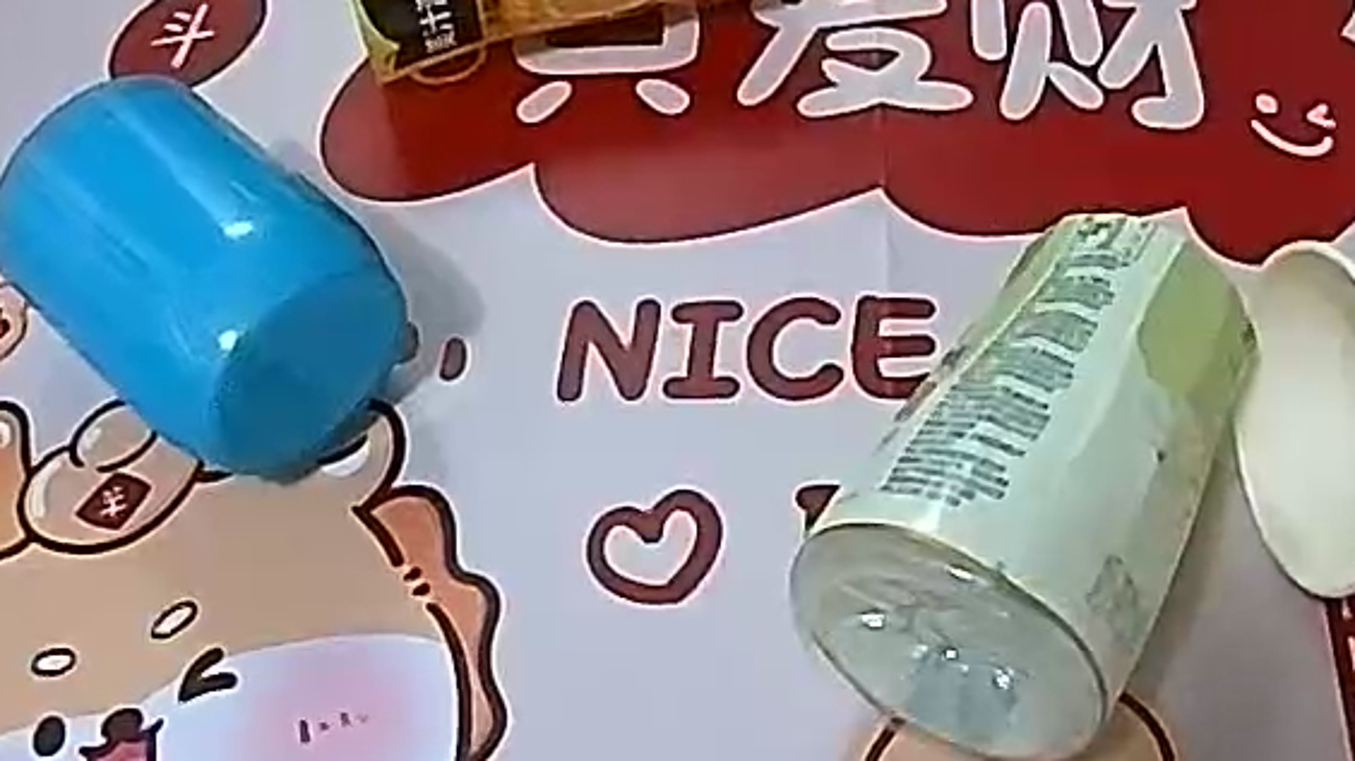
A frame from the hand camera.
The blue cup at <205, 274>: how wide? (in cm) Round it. Around 6 cm
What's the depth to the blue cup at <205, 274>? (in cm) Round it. Around 32 cm
